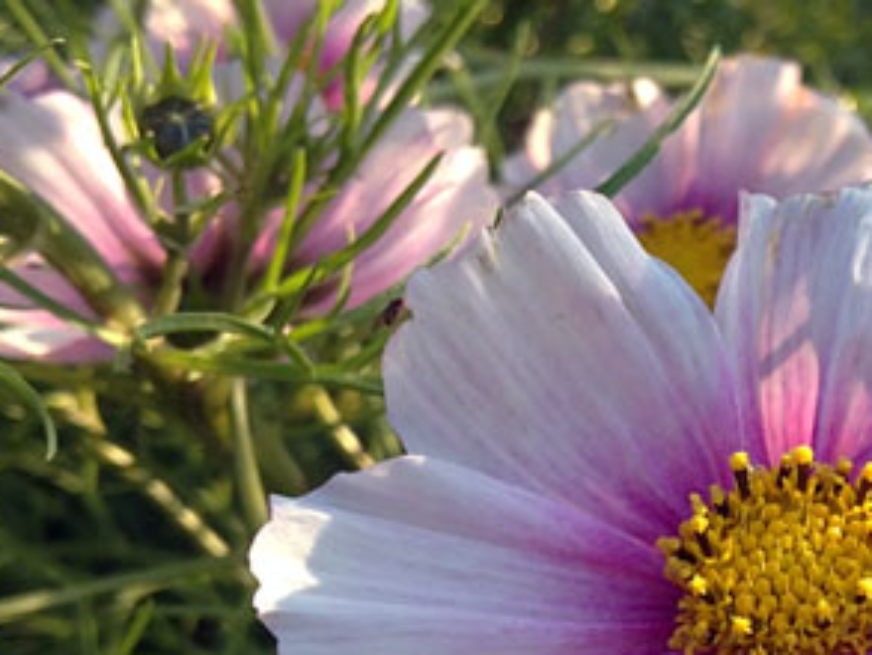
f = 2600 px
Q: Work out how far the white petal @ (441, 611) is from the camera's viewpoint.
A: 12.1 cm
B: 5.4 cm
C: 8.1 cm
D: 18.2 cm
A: D
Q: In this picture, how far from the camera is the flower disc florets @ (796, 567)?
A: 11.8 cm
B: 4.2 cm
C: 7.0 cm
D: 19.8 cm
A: D
